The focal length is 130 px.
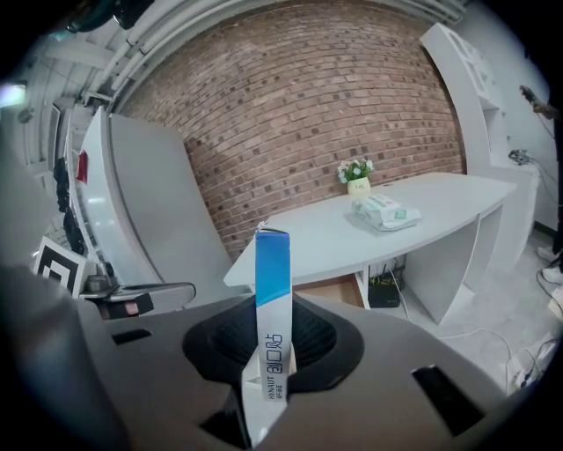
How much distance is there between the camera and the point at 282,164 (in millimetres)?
730

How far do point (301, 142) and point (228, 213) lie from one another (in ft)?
2.104

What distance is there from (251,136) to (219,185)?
0.367 m

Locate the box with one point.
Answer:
(271, 316)

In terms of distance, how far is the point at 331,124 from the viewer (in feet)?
2.051

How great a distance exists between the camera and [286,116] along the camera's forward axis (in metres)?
0.634

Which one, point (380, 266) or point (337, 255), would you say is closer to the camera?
point (337, 255)

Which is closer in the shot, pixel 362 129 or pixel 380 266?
pixel 362 129

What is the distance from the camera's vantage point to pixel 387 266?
0.758m

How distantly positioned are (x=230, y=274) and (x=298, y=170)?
650 millimetres

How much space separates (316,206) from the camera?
69.1cm

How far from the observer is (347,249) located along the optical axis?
257 mm

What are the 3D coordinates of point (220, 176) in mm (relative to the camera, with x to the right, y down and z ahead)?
(-393, -315, 784)

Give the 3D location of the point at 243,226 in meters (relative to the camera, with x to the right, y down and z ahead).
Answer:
(-0.260, 0.009, 0.886)

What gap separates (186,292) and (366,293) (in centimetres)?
37.6

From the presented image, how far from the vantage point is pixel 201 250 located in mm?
656

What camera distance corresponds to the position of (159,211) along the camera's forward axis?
0.458 meters
